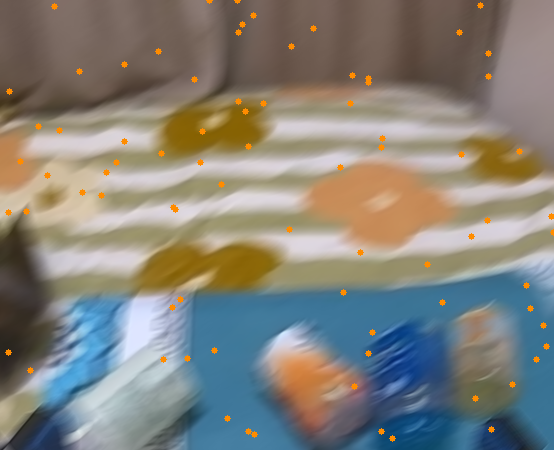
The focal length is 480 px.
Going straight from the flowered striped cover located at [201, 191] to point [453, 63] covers 1.068 metres.
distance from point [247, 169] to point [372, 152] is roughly 0.292 metres
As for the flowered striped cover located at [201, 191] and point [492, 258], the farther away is the flowered striped cover located at [201, 191].
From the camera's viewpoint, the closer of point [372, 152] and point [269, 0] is point [372, 152].
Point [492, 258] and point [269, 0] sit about 1.002 metres from each other.
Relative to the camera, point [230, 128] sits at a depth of 1.139 metres.
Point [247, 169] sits 1.020 metres from the camera.
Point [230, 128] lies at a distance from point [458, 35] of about 0.901 metres.
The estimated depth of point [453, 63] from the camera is 1.531 metres.
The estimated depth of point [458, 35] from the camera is 1.475 metres.
